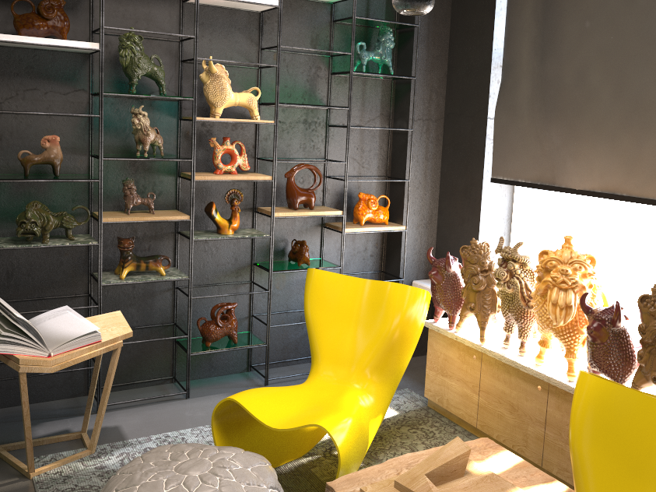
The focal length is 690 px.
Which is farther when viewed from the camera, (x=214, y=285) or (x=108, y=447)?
(x=214, y=285)

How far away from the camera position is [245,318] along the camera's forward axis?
4453mm

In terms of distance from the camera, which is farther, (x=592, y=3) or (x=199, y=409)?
(x=199, y=409)

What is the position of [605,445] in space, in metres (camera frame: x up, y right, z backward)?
(-0.60, 0.83, -2.10)

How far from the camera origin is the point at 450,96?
4652 millimetres

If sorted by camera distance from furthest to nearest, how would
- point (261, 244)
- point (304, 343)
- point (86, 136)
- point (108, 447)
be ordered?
point (304, 343) > point (261, 244) > point (86, 136) > point (108, 447)

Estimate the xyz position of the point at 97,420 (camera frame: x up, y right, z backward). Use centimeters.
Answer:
(-83, -110, -334)

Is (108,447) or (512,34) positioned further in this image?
(512,34)

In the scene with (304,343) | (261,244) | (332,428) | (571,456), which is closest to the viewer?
(571,456)

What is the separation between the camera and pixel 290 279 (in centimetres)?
456

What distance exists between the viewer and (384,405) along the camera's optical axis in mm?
3343

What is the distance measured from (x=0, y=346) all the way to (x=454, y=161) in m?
2.99

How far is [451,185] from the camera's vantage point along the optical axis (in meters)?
4.69

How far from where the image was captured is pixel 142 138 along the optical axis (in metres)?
3.69

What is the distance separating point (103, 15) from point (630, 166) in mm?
2787

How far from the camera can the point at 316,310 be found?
3465 millimetres

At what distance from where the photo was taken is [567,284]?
3002mm

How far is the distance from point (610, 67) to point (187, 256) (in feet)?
8.56

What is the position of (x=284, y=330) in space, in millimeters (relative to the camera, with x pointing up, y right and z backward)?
(-557, -289, -4609)

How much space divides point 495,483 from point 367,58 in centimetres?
271

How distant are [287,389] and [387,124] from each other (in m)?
2.19

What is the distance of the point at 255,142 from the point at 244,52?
55 cm

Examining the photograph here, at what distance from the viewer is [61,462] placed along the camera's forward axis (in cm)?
323
